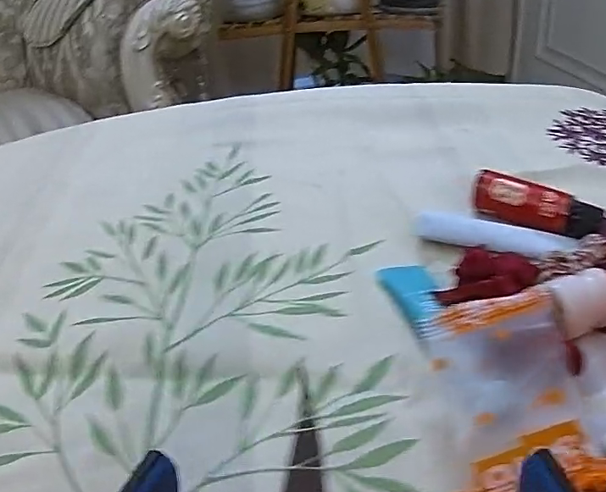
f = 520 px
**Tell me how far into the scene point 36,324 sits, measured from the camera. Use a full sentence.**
The camera sees point 36,324 at a depth of 9 inches.

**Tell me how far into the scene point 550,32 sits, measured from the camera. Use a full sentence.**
The camera sees point 550,32 at a depth of 71 inches.

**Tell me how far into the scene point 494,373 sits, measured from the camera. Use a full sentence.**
The camera sees point 494,373 at a depth of 6 inches.

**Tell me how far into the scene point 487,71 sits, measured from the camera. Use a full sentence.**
The camera sees point 487,71 at a depth of 83 inches.

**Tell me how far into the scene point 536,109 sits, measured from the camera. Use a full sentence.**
The camera sees point 536,109 at a depth of 15 inches.

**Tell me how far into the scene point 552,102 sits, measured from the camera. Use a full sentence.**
The camera sees point 552,102 at a depth of 16 inches.

